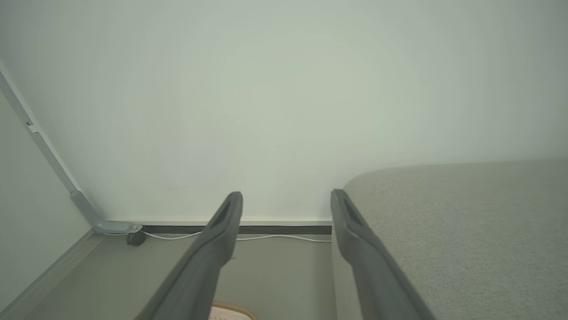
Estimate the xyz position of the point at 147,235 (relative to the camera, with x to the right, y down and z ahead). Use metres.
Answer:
(-0.575, 0.245, 0.905)

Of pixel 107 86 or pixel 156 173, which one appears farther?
pixel 156 173

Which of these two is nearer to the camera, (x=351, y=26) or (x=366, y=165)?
(x=351, y=26)

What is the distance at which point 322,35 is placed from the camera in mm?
482

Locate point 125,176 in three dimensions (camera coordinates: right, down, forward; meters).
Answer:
(-0.577, -0.003, 0.781)

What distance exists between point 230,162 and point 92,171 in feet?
1.77

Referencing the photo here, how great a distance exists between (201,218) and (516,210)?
0.87 metres

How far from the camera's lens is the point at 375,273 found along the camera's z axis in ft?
0.22

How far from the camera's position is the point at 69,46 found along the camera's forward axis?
548 mm

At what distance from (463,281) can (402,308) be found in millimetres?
260

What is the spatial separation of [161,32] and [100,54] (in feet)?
0.64

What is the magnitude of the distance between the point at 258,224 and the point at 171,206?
0.35m

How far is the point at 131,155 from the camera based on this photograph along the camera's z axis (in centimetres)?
72.5

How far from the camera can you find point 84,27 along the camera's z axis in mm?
520

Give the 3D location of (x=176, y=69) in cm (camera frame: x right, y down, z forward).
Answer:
(-27.7, -28.1, 55.7)

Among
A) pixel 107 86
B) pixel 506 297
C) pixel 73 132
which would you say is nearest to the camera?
pixel 506 297

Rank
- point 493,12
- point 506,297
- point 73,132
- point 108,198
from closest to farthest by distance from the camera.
point 506,297 < point 493,12 < point 73,132 < point 108,198

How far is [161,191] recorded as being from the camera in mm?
802

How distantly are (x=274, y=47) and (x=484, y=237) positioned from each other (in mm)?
530

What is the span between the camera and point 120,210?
88.5 centimetres

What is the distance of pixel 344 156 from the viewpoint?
0.64m

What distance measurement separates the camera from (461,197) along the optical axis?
0.35 metres

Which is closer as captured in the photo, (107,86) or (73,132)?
(107,86)
